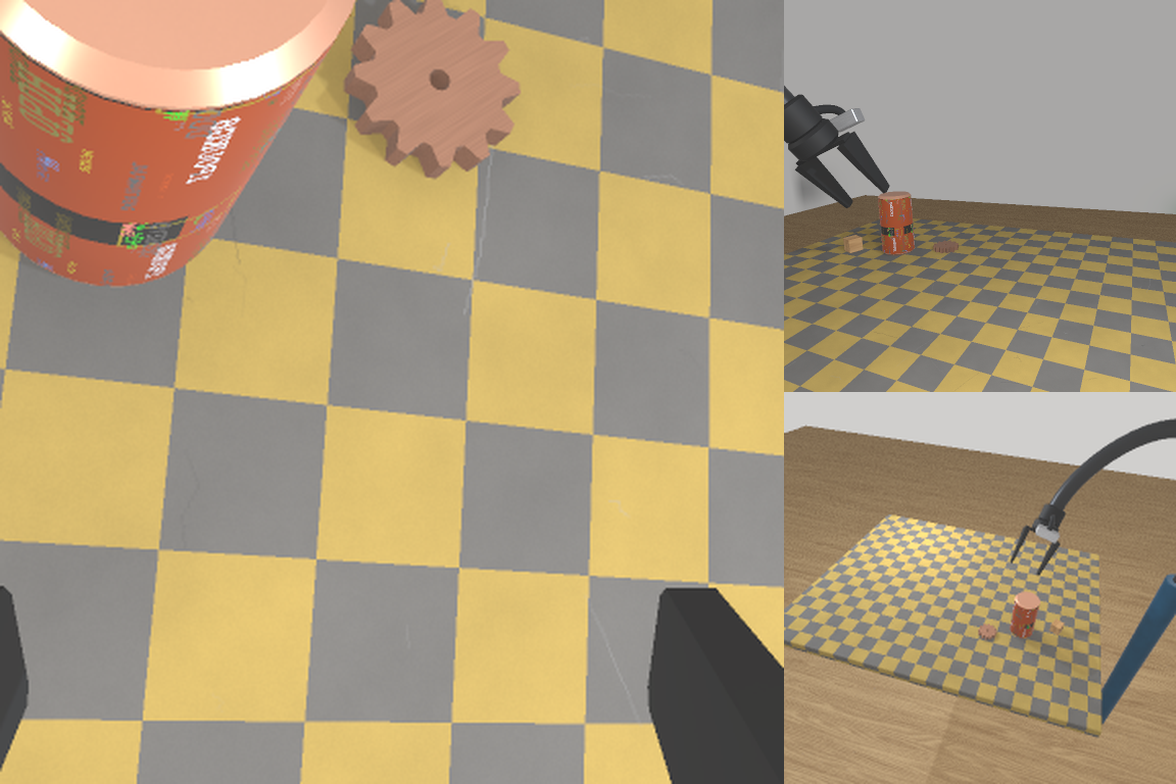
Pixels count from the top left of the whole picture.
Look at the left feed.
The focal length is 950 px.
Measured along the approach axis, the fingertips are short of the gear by 0.194 m.
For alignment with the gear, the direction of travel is right.
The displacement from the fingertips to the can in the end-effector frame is 0.033 m left, 0.057 m up and 0.051 m forward.
